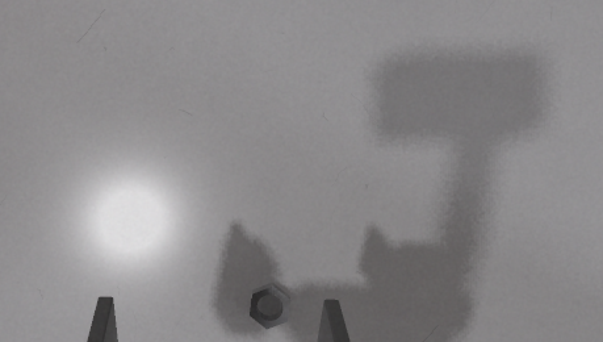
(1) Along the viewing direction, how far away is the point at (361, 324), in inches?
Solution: About 9.3 inches
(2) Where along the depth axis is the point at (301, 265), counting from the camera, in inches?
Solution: About 9.3 inches
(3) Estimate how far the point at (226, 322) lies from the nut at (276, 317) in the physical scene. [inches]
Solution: About 0.9 inches
